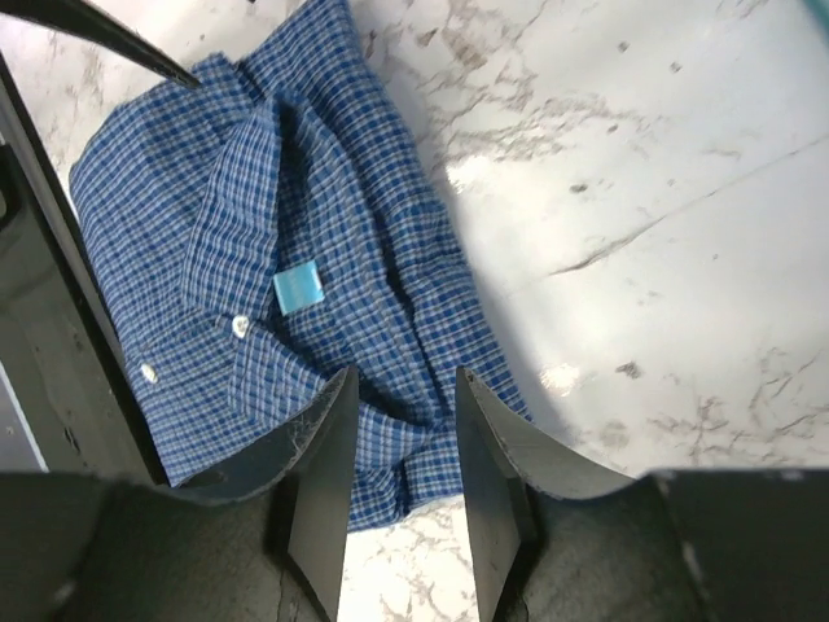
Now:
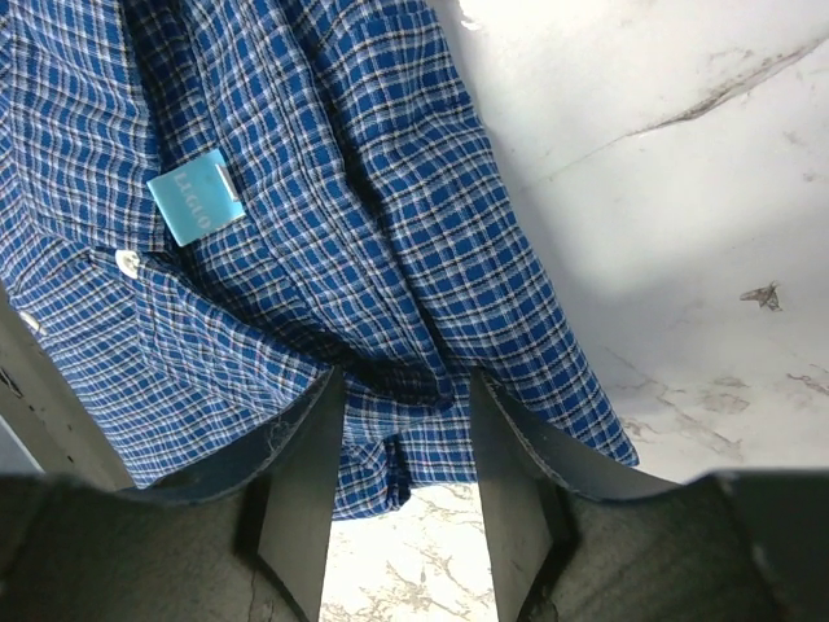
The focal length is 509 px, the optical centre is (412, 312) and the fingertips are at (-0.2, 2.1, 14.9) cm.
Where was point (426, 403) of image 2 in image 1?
[425, 427]
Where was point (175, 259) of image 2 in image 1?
[270, 327]
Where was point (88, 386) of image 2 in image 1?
[178, 423]
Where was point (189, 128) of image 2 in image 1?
[297, 249]
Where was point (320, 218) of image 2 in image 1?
[369, 301]
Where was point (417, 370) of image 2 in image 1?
[421, 407]
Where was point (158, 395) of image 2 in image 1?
[231, 430]
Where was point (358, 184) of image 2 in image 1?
[394, 283]
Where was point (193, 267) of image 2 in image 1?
[285, 331]
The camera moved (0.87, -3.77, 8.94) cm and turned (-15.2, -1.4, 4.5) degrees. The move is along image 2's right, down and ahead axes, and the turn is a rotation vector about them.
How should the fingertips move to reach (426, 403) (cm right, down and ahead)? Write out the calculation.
In image 1: (425, 427)
Lens distortion: small
Corrected for the turn = (425, 427) rotated by (15.2, 1.4, -4.5) degrees = (441, 288)
Shift in y = 288 - 403 = -115 px
Pixels from centre = 288 - 312 = -24 px
Depth = (focal length * move down - pixels from centre * move ahead) / shift = (509 * (-3.77) - (-24) * 8.94) / (-115) = (-1918.93 - (-214.56)) / (-115) = -1704.37 / (-115) = 14.8 cm
Right of the camera = (x - centre x) * depth / focal length = (426 - 412) * 14.8 / 509 = 0.4 cm
Down from the camera = (y - centre y) * depth / focal length = (403 - 312) * 14.8 / 509 = 2.6 cm
Offset = (right, down, depth) - fingertips = (0.4, 2.6, 14.8) - (-0.2, 2.1, 14.9) = (0.6, 0.5, -0.1) cm
Between the fingers? yes
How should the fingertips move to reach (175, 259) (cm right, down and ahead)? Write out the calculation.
In image 1: (270, 327)
Lens distortion: small
Corrected for the turn = (270, 327) rotated by (15.2, 1.4, -4.5) degrees = (276, 201)
Shift in x = 276 - 175 = 101 px
Pixels from centre = 276 - 412 = -136 px
Depth = (focal length * move right - pixels from centre * move ahead) / shift = (509 * 0.87 - (-136) * 8.94) / 101 = (442.83 - (-1215.84)) / 101 = 1658.67 / 101 = 16.4 cm
Right of the camera = (x - centre x) * depth / focal length = (175 - 412) * 16.4 / 509 = -7.6 cm
Down from the camera = (y - centre y) * depth / focal length = (259 - 312) * 16.4 / 509 = -1.7 cm
Offset = (right, down, depth) - fingertips = (-7.6, -1.7, 16.4) - (-0.2, 2.1, 14.9) = (-7.4, -3.8, 1.5) cm
Between the fingers? no
